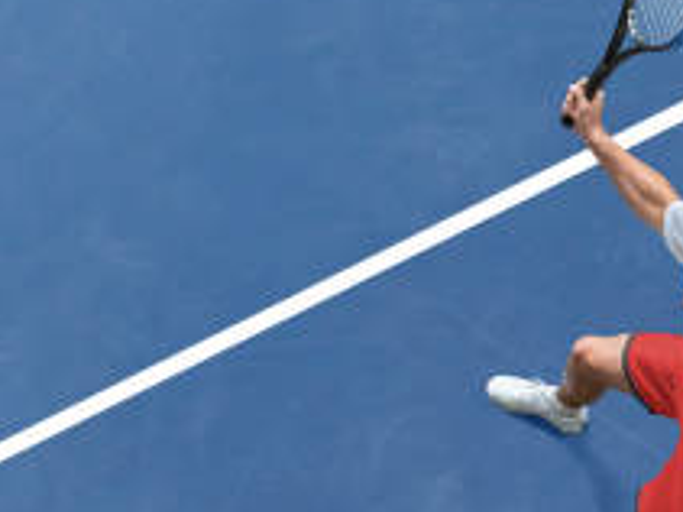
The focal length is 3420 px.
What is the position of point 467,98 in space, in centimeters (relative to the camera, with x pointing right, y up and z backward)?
(42, 52, -1137)

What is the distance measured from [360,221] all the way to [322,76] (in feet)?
1.84

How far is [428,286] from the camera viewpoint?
1106 centimetres

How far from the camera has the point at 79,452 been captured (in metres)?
10.9

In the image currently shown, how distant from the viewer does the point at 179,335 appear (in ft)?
36.2

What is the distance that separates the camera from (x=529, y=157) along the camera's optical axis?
11251 millimetres

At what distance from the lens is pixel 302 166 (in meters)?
11.3

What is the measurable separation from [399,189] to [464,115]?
0.35m

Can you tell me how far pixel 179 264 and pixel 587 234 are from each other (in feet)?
4.36

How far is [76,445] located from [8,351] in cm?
40

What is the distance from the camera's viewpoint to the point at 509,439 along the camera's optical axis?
10819mm

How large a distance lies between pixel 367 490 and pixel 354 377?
15.2 inches

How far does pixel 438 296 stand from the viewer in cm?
1105

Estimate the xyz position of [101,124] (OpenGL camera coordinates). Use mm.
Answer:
(-798, 437, -11393)

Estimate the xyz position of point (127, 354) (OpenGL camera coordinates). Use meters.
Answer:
(-0.69, -0.32, -11.02)

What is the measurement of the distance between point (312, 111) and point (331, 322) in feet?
2.56

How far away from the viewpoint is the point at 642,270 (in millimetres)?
11042

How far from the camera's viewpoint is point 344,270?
11098 mm
